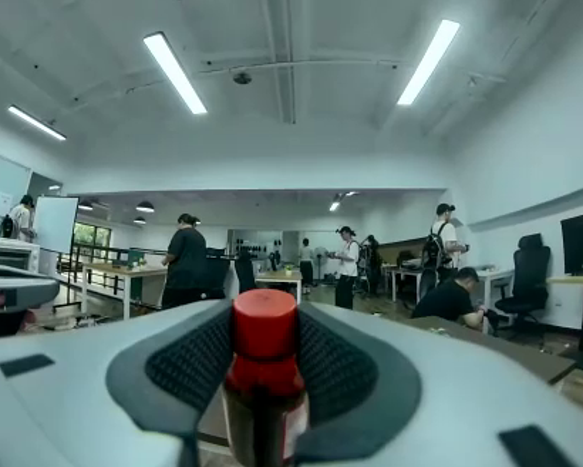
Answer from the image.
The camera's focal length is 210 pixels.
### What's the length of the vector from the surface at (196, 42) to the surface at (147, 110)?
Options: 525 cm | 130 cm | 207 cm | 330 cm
207 cm

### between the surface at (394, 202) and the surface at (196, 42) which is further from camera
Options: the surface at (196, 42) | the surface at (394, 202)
the surface at (394, 202)

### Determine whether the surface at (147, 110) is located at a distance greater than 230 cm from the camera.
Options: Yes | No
Yes

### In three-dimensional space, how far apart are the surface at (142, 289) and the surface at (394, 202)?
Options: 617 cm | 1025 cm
617 cm

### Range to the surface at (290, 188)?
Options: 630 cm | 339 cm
339 cm

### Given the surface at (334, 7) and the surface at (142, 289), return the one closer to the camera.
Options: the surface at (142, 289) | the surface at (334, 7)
the surface at (334, 7)

